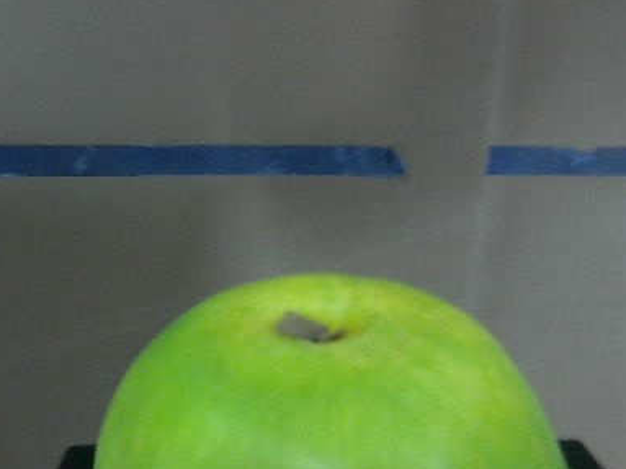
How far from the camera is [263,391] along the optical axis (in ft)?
0.435

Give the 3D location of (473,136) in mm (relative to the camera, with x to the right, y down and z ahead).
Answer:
(53, -33, 253)

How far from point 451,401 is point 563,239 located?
14.8cm

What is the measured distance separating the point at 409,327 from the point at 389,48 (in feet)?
0.366

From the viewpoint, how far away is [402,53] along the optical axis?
24.1 centimetres

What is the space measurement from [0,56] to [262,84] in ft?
0.260

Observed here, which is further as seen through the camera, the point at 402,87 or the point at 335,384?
the point at 402,87

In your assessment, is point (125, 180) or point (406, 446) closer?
point (406, 446)

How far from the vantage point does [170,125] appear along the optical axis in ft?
0.766

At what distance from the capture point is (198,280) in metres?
0.249

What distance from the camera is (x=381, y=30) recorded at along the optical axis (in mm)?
238

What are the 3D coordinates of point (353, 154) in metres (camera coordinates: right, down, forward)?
(0.013, -0.026, 0.247)

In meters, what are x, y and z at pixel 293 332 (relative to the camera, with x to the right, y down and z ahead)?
(-0.004, 0.019, 0.151)

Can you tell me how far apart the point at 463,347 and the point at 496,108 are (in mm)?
116

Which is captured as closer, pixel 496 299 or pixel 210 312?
pixel 210 312

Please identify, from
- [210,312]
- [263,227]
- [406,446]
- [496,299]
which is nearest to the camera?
[406,446]

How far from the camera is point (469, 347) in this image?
0.162 meters

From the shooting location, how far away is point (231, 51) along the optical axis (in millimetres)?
231

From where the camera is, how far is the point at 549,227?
267 mm

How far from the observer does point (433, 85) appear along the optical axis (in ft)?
0.807

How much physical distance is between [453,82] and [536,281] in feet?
0.254

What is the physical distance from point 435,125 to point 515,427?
12.9cm

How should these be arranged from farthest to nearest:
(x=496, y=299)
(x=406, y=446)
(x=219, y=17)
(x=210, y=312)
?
(x=496, y=299) > (x=219, y=17) > (x=210, y=312) > (x=406, y=446)
